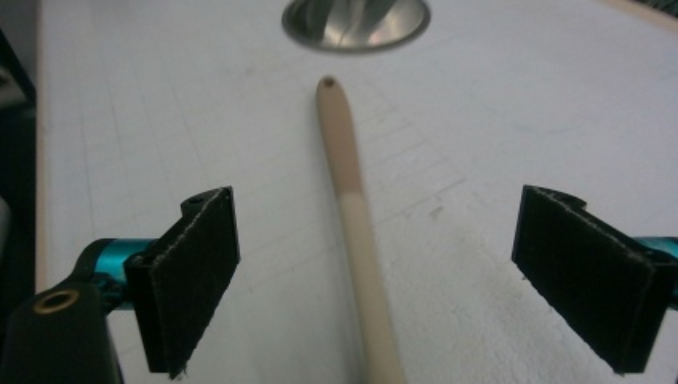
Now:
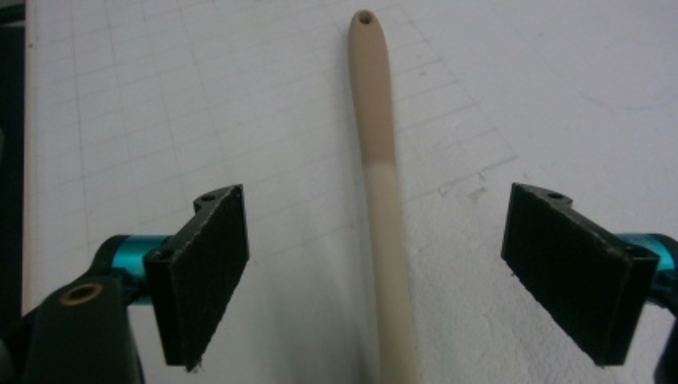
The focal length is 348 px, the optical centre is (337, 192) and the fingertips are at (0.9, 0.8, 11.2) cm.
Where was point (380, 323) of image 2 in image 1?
[362, 325]
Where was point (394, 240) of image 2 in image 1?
[367, 257]
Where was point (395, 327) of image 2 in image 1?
[375, 328]
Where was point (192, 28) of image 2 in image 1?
[184, 103]
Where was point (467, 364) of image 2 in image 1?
[442, 354]
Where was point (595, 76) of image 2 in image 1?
[522, 109]
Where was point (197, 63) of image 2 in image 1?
[190, 130]
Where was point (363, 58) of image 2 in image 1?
[330, 113]
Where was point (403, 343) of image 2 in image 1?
[383, 341]
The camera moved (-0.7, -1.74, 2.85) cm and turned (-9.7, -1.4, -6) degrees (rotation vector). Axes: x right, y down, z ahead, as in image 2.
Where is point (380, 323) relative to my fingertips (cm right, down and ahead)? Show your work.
Match in image 1: (362, 325)
Lens distortion: small
Corrected for the turn = (362, 325) rotated by (9.7, 1.4, 6) degrees = (359, 263)
Disparity in y = 263 - 323 = -60 px
Pixels from centre = 263 - 192 = 71 px
Depth = (focal length * move down - pixels from centre * move ahead) / disparity = (348 * (-1.74) - 71 * 2.85) / (-60) = (-605.52 - 202.35) / (-60) = -807.87 / (-60) = 13.5 cm
Right of the camera = (x - centre x) * depth / focal length = (380 - 337) * 13.5 / 348 = 1.7 cm
Down from the camera = (y - centre y) * depth / focal length = (323 - 192) * 13.5 / 348 = 5.1 cm
Offset = (right, down, depth) - fingertips = (1.7, 5.1, 13.5) - (0.9, 0.8, 11.2) = (0.8, 4.3, 2.3) cm
Between the fingers? no
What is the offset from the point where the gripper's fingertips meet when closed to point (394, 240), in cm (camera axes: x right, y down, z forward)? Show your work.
Match in image 1: (367, 257)
Lens distortion: small
Corrected for the turn = (367, 257) rotated by (9.7, 1.4, 6) degrees = (371, 201)
Disparity in y = 201 - 240 = -39 px
Pixels from centre = 201 - 192 = 9 px
Depth = (focal length * move down - pixels from centre * move ahead) / disparity = (348 * (-1.74) - 9 * 2.85) / (-39) = (-605.52 - 25.65) / (-39) = -631.17 / (-39) = 16.2 cm
Right of the camera = (x - centre x) * depth / focal length = (394 - 337) * 16.2 / 348 = 2.7 cm
Down from the camera = (y - centre y) * depth / focal length = (240 - 192) * 16.2 / 348 = 2.2 cm
Offset = (right, down, depth) - fingertips = (2.7, 2.2, 16.2) - (0.9, 0.8, 11.2) = (1.8, 1.4, 5.0) cm
Between the fingers? no
